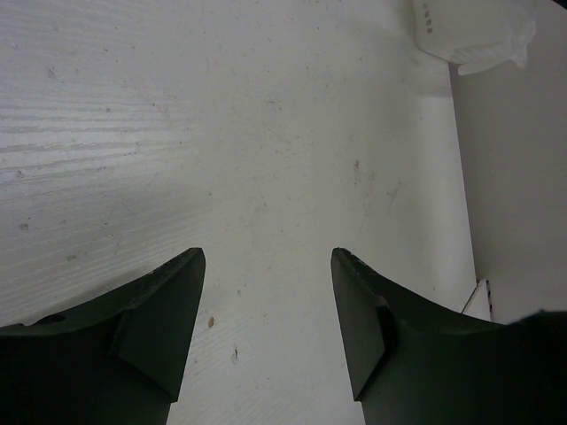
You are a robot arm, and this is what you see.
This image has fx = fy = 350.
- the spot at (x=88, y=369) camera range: 61 millimeters
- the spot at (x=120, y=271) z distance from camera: 153 millimeters
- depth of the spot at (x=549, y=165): 562 millimeters
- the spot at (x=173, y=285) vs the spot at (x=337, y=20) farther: the spot at (x=337, y=20)
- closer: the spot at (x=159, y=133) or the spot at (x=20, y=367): the spot at (x=20, y=367)
